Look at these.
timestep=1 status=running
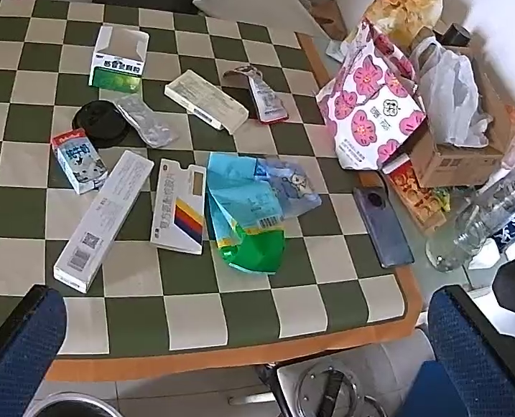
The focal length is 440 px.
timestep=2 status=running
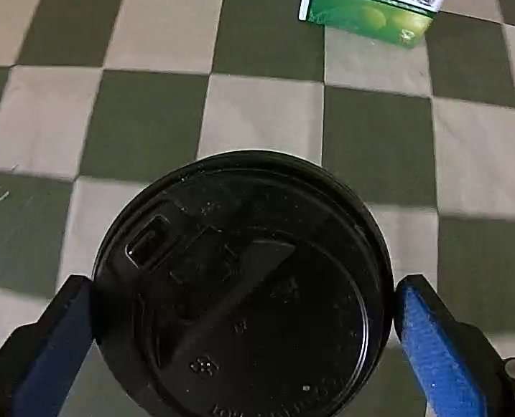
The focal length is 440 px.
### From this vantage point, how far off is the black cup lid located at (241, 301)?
around 0.106 m

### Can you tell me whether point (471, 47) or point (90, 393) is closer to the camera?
point (90, 393)

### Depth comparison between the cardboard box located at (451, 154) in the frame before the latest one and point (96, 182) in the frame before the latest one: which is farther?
the cardboard box located at (451, 154) in the frame before the latest one

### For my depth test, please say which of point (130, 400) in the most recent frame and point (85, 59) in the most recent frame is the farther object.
point (85, 59) in the most recent frame

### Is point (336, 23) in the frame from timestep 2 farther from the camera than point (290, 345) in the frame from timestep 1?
nope

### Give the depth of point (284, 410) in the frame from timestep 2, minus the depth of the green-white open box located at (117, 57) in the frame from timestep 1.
-0.530 m

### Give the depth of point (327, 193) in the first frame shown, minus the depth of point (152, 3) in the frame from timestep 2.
0.455 m

